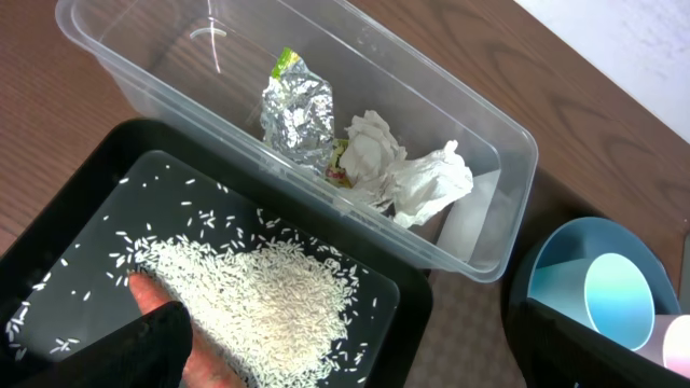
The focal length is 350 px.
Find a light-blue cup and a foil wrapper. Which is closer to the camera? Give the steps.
Light-blue cup: at (595, 289), depth ≈ 31.4 cm
Foil wrapper: at (298, 93), depth ≈ 28.4 cm
Depths: 28.4 < 31.4
Closer: foil wrapper
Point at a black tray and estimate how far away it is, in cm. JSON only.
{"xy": [92, 198], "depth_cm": 24.5}
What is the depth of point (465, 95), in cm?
27.2
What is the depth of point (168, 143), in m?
0.270
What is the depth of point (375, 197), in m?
0.283
